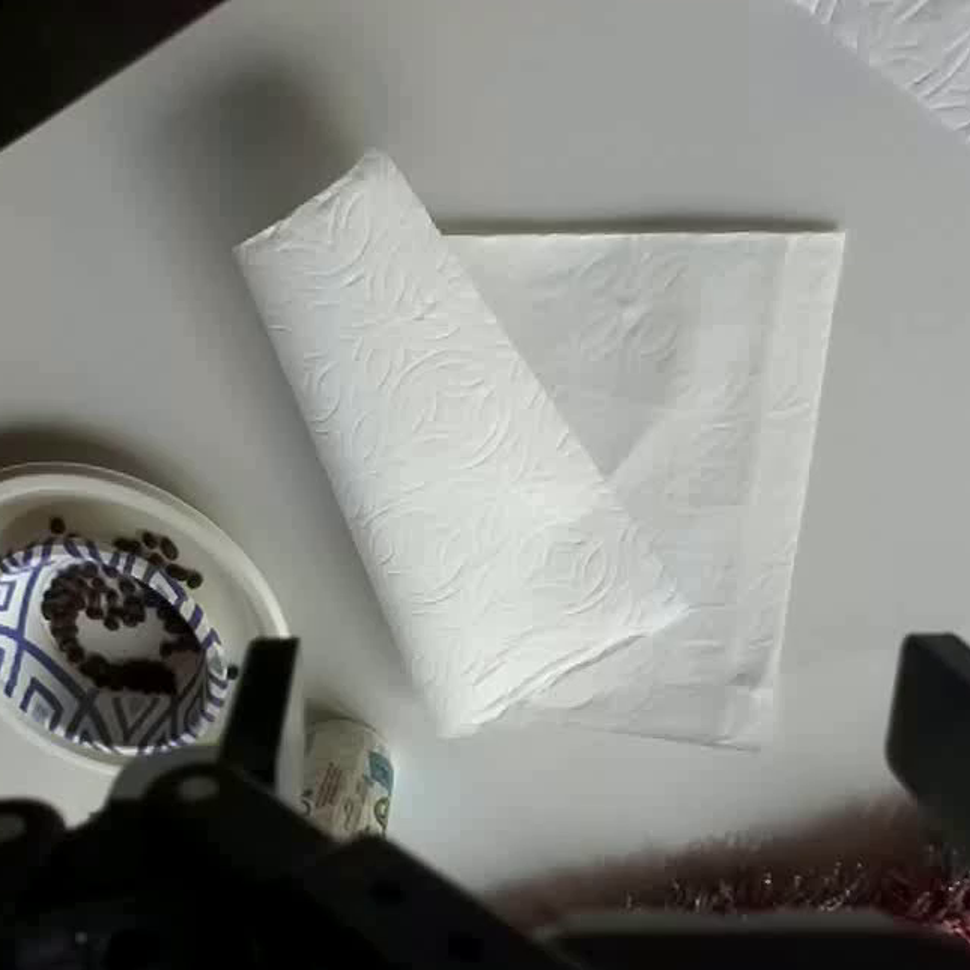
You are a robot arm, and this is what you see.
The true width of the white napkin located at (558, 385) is 23cm.
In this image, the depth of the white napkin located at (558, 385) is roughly 51cm.
